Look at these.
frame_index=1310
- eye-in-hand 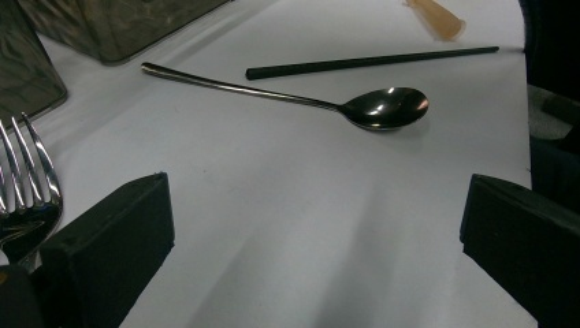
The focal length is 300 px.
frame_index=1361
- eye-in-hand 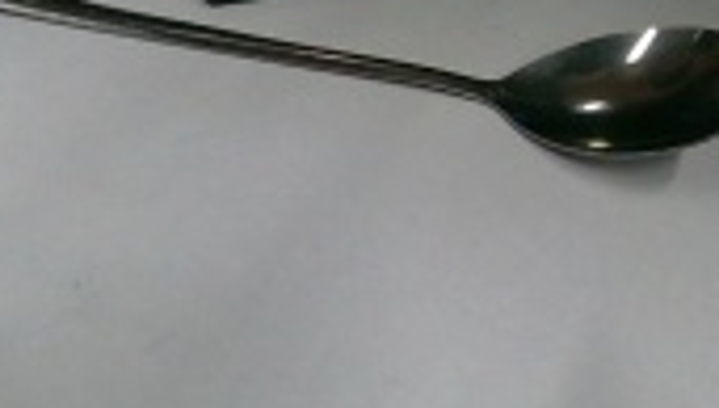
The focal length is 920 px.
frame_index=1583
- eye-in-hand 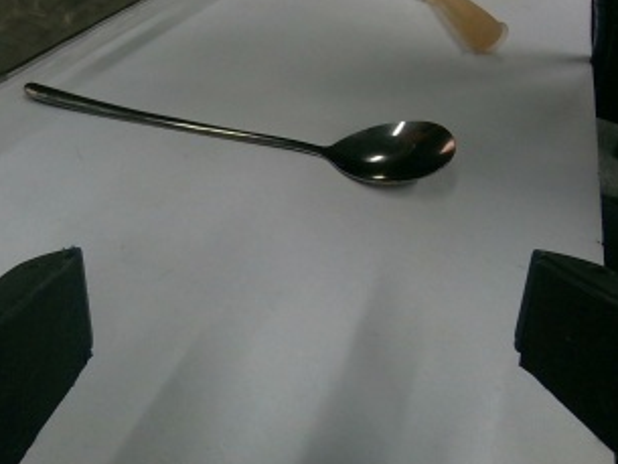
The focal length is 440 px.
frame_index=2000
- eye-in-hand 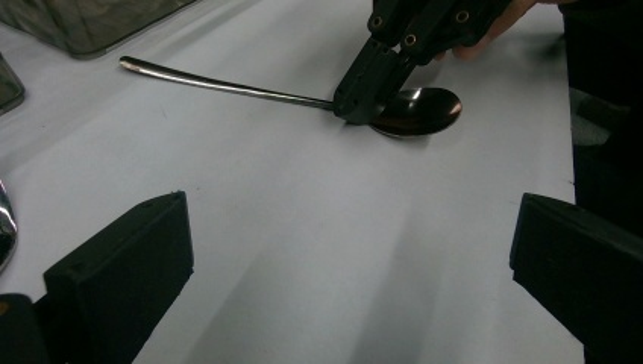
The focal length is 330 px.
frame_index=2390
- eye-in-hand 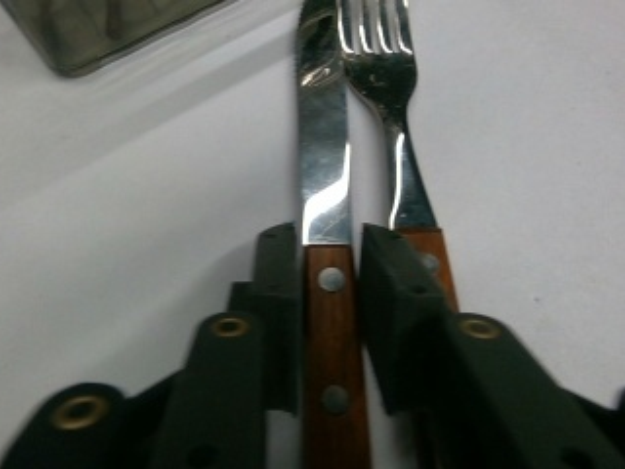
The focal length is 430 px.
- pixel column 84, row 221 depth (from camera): 5 inches
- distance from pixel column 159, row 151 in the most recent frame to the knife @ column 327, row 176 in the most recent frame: 2 inches
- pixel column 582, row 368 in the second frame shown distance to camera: 6 inches
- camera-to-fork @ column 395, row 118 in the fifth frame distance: 5 inches
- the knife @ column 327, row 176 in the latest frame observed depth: 4 inches
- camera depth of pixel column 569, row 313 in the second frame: 6 inches
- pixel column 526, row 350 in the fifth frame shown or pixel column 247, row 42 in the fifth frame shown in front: pixel column 526, row 350 in the fifth frame shown
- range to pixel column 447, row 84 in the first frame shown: 9 inches
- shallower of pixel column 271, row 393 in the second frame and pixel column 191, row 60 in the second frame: pixel column 271, row 393 in the second frame
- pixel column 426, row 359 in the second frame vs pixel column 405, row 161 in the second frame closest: pixel column 426, row 359 in the second frame
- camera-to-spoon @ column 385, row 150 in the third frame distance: 7 inches
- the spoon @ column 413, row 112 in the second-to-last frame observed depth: 7 inches
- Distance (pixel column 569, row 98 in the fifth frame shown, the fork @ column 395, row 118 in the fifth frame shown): 2 inches
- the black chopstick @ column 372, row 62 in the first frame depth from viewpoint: 9 inches
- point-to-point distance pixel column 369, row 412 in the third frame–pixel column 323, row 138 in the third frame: 5 inches
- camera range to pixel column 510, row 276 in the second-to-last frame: 5 inches
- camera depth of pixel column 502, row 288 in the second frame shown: 7 inches
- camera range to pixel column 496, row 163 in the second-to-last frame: 7 inches
